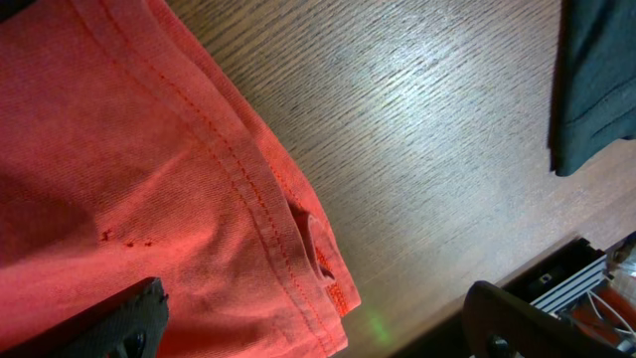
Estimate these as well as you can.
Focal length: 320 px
> can u tell if the red-orange T-shirt @ (155, 188) is left or right of gripper
Left for the red-orange T-shirt @ (155, 188).
> can u tell if the dark garment @ (594, 81) is left or right of gripper
Right for the dark garment @ (594, 81).
> Along the gripper frame's vertical axis, how far is the dark garment @ (594, 81) from where the gripper points?
Offset is 49 millimeters up.
